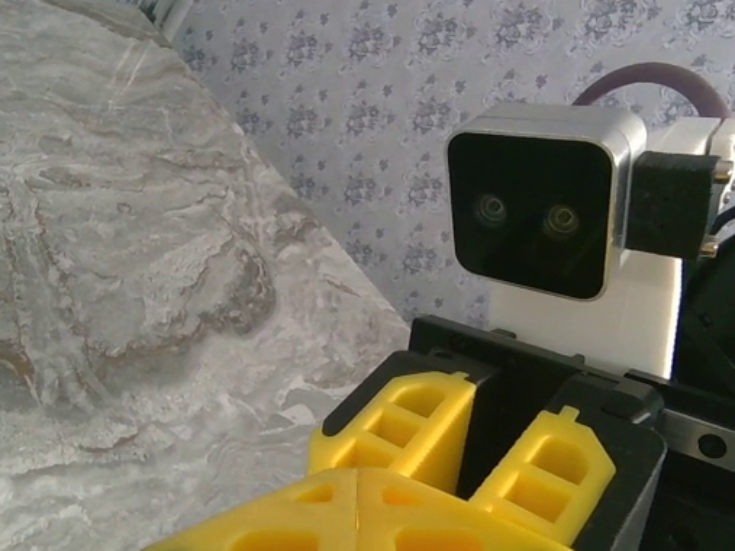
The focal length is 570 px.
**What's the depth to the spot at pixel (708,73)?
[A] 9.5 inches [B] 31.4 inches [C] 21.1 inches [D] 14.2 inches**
C

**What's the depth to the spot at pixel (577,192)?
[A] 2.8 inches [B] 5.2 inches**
B

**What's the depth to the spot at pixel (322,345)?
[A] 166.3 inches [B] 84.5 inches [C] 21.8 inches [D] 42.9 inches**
C

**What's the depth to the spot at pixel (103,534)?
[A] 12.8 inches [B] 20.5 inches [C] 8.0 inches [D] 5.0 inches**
A

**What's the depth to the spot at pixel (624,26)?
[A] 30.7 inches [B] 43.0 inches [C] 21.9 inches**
C

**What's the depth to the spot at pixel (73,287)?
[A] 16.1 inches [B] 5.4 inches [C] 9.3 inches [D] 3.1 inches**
A

